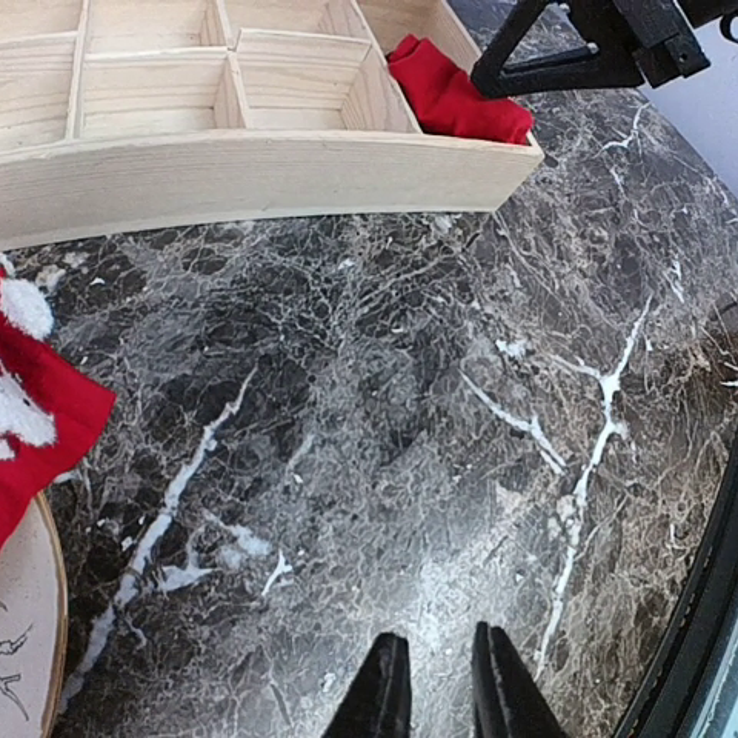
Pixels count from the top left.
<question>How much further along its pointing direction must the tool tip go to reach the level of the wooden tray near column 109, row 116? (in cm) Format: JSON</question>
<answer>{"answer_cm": 18.0}</answer>
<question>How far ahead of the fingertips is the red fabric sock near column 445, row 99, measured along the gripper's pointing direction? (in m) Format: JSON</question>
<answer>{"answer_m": 0.217}</answer>
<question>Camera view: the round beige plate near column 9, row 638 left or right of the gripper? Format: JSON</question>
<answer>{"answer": "left"}</answer>
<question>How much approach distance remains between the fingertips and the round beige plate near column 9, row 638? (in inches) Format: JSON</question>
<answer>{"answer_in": 0.4}</answer>
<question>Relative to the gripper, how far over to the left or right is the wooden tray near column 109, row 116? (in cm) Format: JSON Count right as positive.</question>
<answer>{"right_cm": -16.1}</answer>
